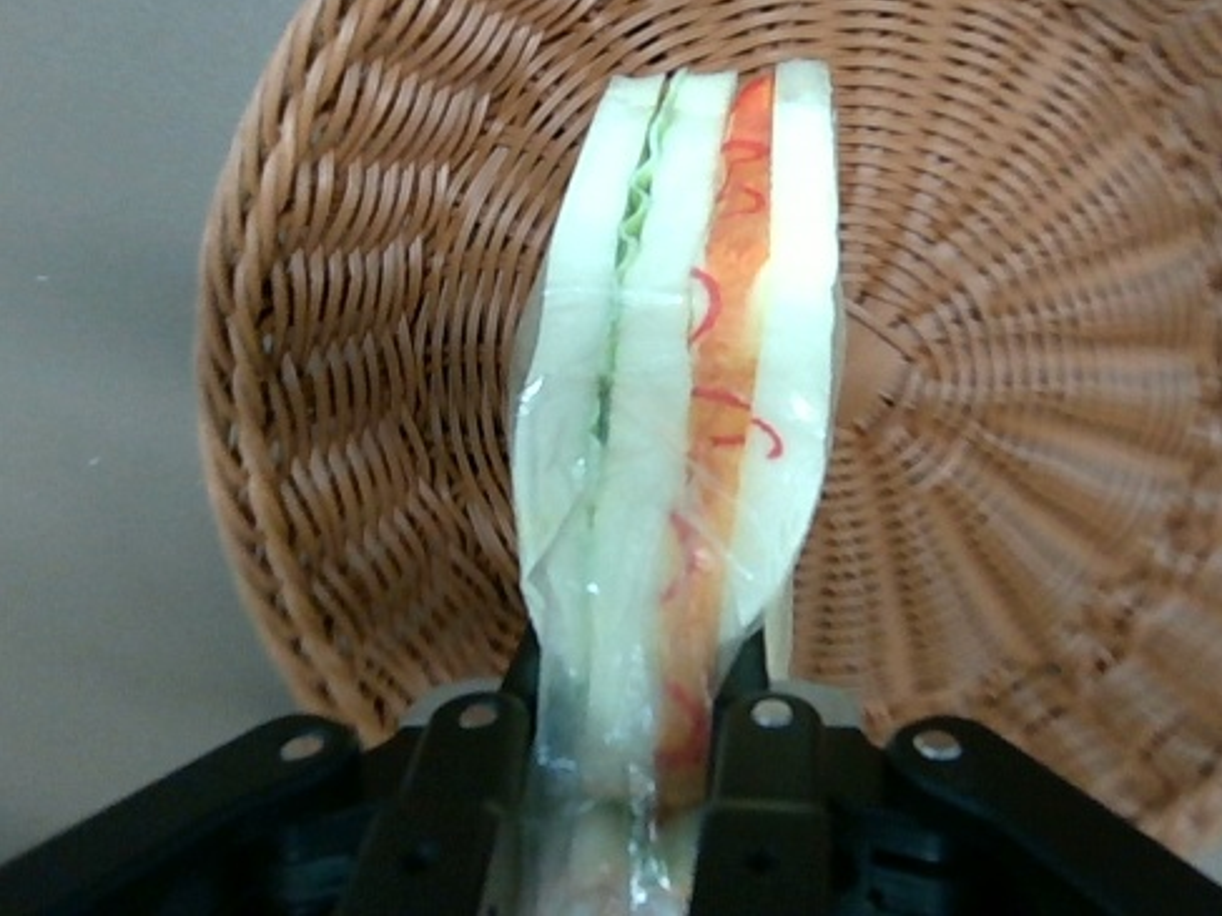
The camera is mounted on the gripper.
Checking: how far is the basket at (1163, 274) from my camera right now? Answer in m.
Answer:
0.261 m or so.
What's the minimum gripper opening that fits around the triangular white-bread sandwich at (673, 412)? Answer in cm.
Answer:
My estimate is 4.7 cm.
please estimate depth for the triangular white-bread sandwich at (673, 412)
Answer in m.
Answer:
Depth: 0.146 m.
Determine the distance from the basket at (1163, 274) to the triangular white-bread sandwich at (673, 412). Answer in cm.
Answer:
It comes to 17.3 cm.
